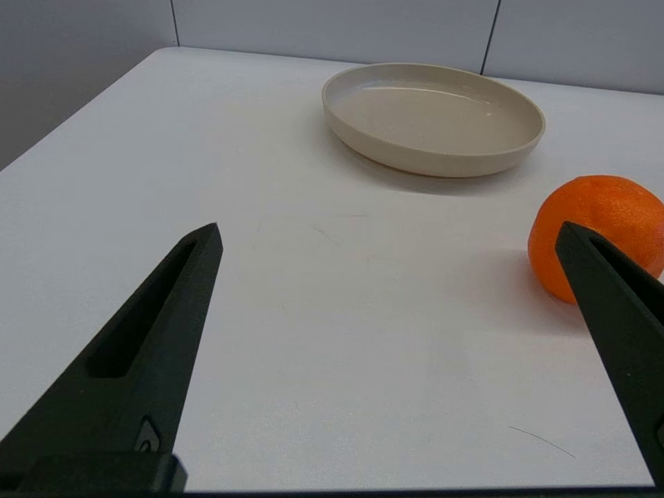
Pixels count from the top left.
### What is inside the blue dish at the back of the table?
The dish is beige, and it's empty.

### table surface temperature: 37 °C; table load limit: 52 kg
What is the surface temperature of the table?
The table's surface temperature is 37 °C.

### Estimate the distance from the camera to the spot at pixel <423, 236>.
approx. 31.8 centimetres

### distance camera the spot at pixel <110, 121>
approx. 43.4 centimetres

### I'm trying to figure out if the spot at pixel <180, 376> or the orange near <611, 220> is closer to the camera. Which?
the spot at pixel <180, 376>

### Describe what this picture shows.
Two dark gripper fingers reach over a white tabletop that holds a beige round dish and an orange, with grey panels behind.

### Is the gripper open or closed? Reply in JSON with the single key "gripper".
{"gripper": "open"}

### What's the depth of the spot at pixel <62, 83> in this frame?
approx. 64.6 centimetres

